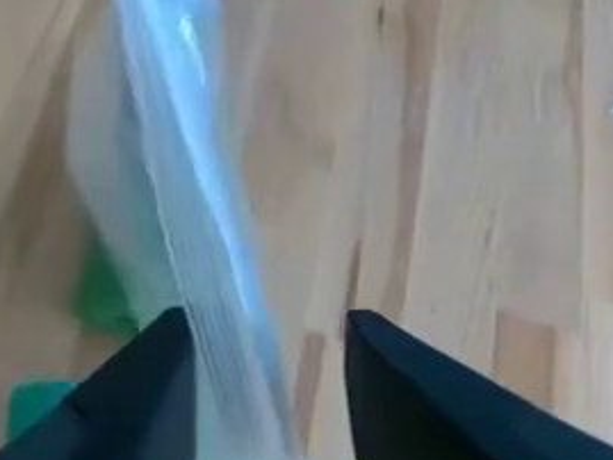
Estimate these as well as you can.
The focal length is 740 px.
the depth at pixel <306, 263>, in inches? 12.8 inches.
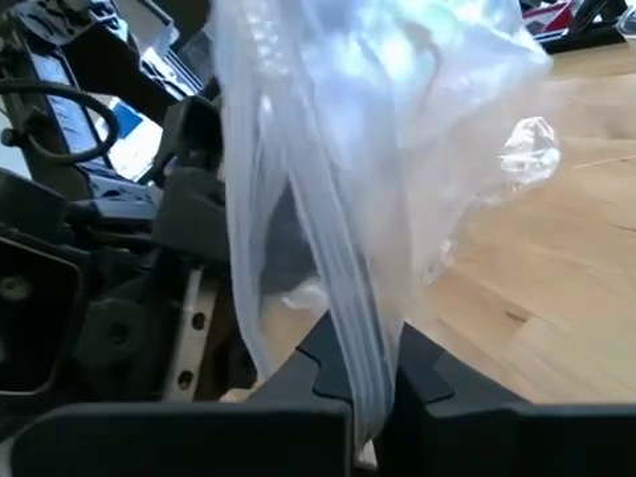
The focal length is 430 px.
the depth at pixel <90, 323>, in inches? 5.4 inches.
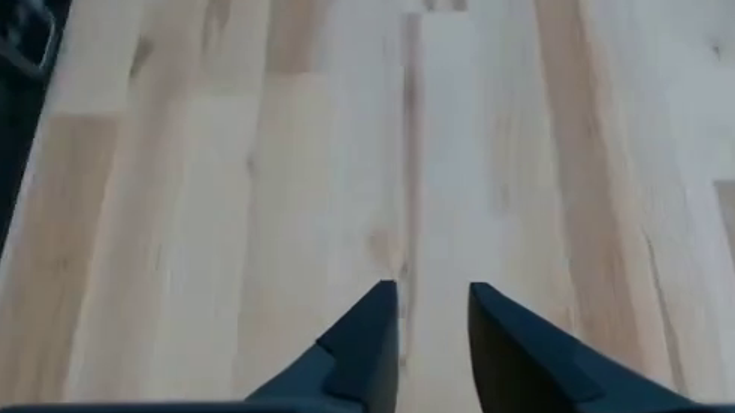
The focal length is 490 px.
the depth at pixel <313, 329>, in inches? 9.9 inches.
